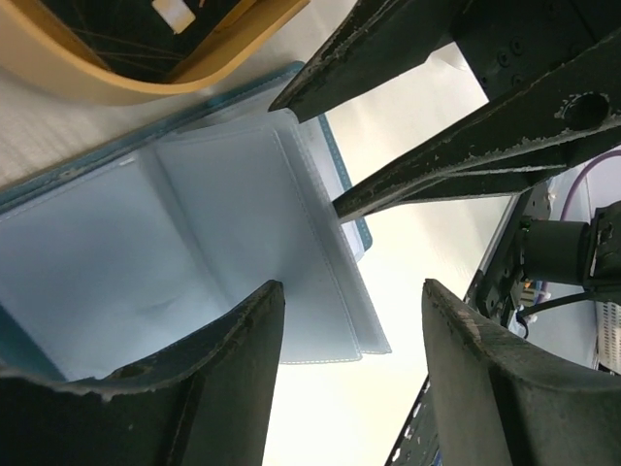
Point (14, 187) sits 127 mm from the camera.
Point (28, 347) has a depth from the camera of 133 mm.
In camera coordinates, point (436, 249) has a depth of 305 mm.
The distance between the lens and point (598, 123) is 86 mm.
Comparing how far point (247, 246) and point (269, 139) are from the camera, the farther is point (247, 246).
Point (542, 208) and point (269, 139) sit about 435 mm from each other.
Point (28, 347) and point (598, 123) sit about 164 mm from each other.
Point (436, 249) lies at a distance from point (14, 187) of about 252 mm.
